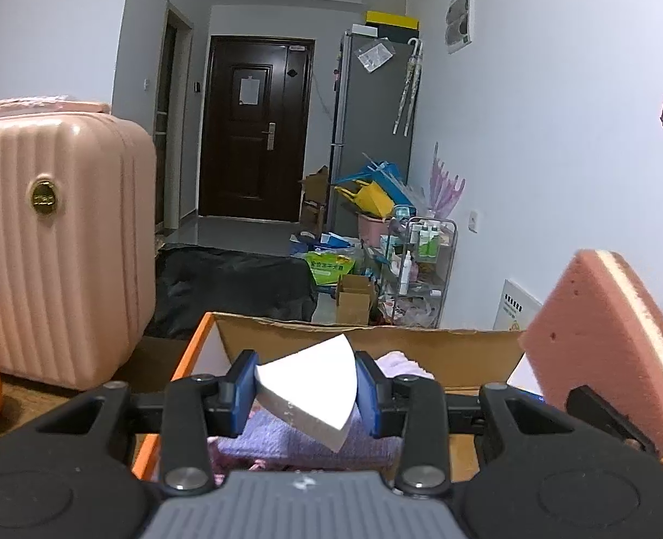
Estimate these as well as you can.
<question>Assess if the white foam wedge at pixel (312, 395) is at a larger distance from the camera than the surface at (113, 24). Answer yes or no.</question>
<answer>no</answer>
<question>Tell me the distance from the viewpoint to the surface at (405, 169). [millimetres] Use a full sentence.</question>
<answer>From where the picture was taken, the surface at (405, 169) is about 2865 millimetres away.</answer>
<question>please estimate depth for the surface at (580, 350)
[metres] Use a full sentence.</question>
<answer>Seen from the camera, the surface at (580, 350) lies at a depth of 0.155 metres.</answer>
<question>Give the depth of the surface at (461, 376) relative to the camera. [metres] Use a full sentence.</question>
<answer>The surface at (461, 376) is at a depth of 0.388 metres.</answer>
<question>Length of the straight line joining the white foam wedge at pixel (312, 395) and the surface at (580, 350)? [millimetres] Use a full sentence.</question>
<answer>The 3D distance between the white foam wedge at pixel (312, 395) and the surface at (580, 350) comes to 122 millimetres.</answer>
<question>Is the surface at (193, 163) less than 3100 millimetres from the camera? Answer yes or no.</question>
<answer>no</answer>
